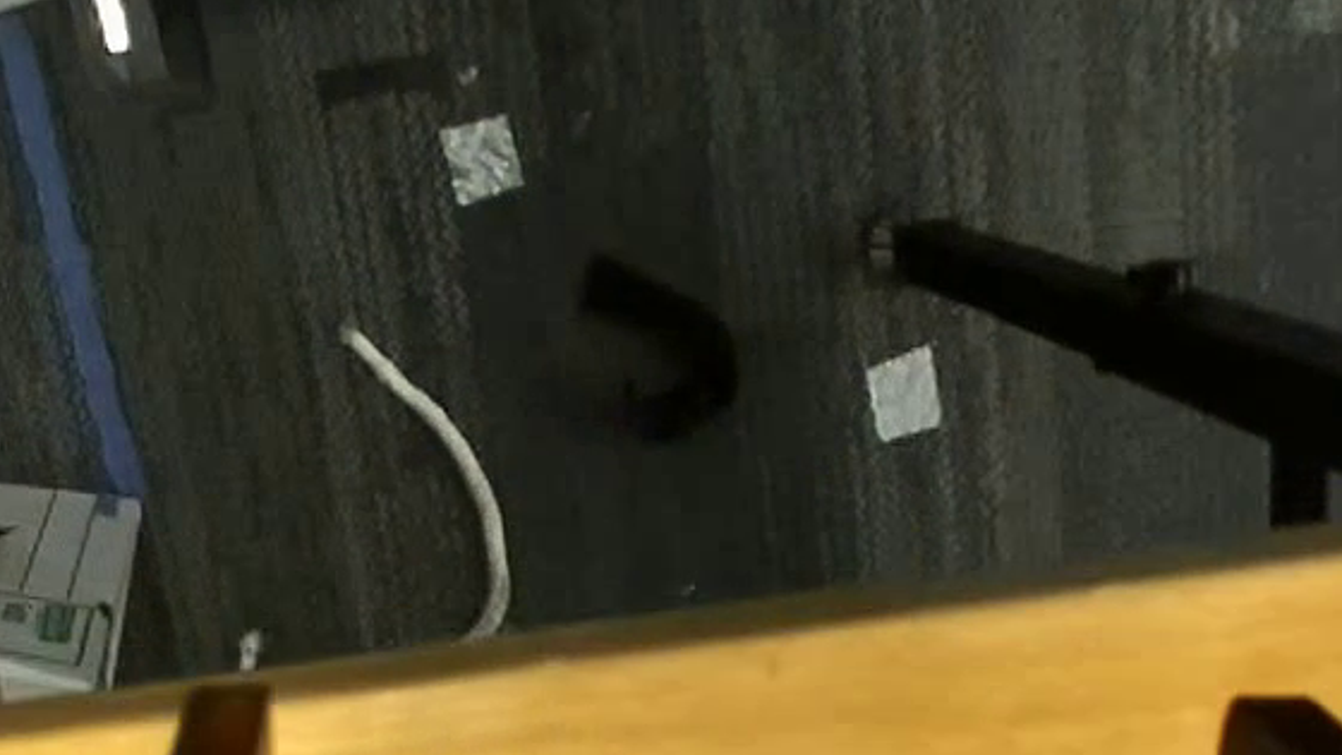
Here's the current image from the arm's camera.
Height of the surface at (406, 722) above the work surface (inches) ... 0
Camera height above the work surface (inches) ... 13
